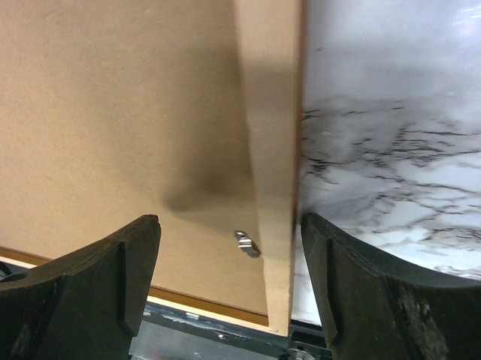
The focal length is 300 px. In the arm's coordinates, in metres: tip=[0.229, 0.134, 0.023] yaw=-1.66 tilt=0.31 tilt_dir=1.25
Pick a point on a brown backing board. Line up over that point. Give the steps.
Brown backing board: pixel (124, 127)
Where the gripper would land: (235, 207)
Offset right in the image ~ -0.052 m
Offset up in the image ~ 0.042 m
Image right, in the arm's axes = (cos(yaw), sin(yaw)) = (cos(-1.66), sin(-1.66)) = (-0.089, -0.996)
Image up, in the arm's axes = (-sin(yaw), cos(yaw)) = (0.996, -0.089)
Move = offset right * image right + offset up * image up = -0.052 * (-0.089, -0.996) + 0.042 * (0.996, -0.089) = (0.046, 0.048) m
New position = tip + move = (0.229, 0.134) + (0.046, 0.048) = (0.275, 0.182) m
Distance to move = sqrt(0.046**2 + 0.048**2) = 0.066 m
Lined up to begin with (within 0.02 m)? 0.066 >= 0.02, so no
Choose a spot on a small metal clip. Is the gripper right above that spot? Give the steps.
Small metal clip: pixel (246, 245)
Where the gripper would land: (235, 207)
Offset right in the image ~ 0.006 m
Offset up in the image ~ -0.035 m
Image right, in the arm's axes = (cos(yaw), sin(yaw)) = (cos(-1.66), sin(-1.66)) = (-0.089, -0.996)
Image up, in the arm's axes = (-sin(yaw), cos(yaw)) = (0.996, -0.089)
Move = offset right * image right + offset up * image up = 0.006 * (-0.089, -0.996) + (-0.035) * (0.996, -0.089) = (-0.035, -0.003) m
New position = tip + move = (0.229, 0.134) + (-0.035, -0.003) = (0.194, 0.131) m
Distance to move = sqrt((-0.035)**2 + (-0.003)**2) = 0.035 m
Lined up (within 0.02 m)? 0.035 >= 0.02, so no
